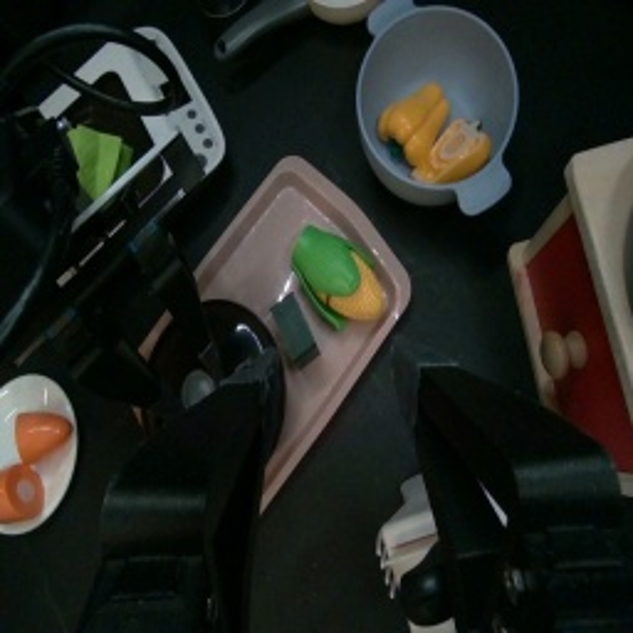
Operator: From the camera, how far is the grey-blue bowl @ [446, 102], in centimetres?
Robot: The depth is 32.9 centimetres.
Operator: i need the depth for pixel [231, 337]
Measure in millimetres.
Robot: It's about 323 millimetres away.
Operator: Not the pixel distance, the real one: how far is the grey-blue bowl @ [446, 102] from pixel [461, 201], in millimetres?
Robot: Estimated: 87 millimetres.
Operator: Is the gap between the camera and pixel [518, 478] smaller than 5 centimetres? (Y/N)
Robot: N
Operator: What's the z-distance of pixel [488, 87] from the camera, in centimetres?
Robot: Roughly 31.7 centimetres.
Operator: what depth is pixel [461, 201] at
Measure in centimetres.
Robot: Approximately 28.3 centimetres.
